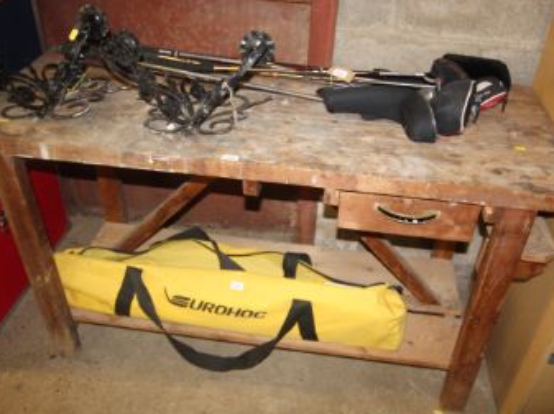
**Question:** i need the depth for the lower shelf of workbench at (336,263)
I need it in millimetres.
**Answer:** 1647 millimetres from the camera.

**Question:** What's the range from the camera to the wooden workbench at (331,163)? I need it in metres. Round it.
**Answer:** Around 1.20 metres.

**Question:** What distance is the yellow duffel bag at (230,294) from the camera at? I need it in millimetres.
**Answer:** That's 1438 millimetres.

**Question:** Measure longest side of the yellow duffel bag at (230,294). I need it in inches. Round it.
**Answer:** It comes to about 33 inches.

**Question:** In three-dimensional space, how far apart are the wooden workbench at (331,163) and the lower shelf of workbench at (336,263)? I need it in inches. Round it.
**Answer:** Estimated: 20 inches.

